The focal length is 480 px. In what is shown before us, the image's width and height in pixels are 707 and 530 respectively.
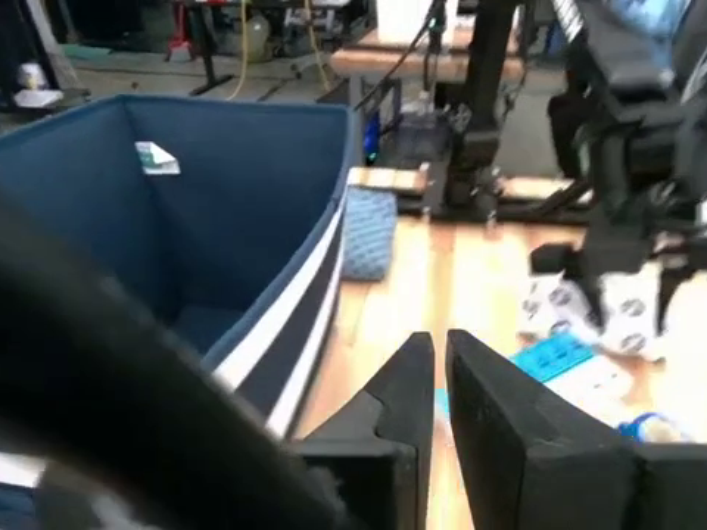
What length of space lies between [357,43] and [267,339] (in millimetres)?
2236

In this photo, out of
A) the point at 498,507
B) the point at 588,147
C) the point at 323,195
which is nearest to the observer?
the point at 498,507

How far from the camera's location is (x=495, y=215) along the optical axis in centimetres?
79.6

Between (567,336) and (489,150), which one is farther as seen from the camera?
(489,150)

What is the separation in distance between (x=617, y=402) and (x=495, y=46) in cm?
47.5

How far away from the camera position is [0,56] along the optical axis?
429.9 centimetres

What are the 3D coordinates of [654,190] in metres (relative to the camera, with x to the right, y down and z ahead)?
(0.264, -0.065, 0.392)

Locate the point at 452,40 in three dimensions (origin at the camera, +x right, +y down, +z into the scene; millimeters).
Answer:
(443, -998, 2086)

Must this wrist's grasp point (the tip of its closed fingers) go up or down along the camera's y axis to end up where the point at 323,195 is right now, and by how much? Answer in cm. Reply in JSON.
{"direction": "up", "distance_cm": 9.3}

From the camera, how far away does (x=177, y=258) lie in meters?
0.60

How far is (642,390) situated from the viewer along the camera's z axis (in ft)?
1.58

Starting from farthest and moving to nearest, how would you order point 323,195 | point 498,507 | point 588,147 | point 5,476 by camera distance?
point 323,195
point 588,147
point 5,476
point 498,507

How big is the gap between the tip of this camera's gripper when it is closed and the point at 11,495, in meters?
0.20

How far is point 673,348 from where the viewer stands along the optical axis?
20.88 inches

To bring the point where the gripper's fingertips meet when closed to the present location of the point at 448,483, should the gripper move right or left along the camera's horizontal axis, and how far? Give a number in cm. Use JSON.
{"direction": "right", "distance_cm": 6.3}

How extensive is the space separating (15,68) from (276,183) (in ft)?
16.77

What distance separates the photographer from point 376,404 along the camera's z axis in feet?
0.23

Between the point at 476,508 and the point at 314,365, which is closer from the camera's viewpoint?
the point at 476,508

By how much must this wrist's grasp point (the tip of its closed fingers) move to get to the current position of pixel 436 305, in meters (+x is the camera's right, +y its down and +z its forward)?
(0.089, 0.033, 0.514)

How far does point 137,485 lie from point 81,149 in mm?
520

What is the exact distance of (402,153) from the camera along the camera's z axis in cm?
310.2

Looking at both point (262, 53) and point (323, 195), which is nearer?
point (323, 195)

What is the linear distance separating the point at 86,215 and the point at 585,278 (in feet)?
1.64

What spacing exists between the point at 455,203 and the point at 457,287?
20.7cm

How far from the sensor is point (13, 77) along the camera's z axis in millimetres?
4432

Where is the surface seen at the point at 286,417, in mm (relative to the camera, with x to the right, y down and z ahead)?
(-47, 109, 345)

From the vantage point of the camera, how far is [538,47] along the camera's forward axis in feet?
6.86
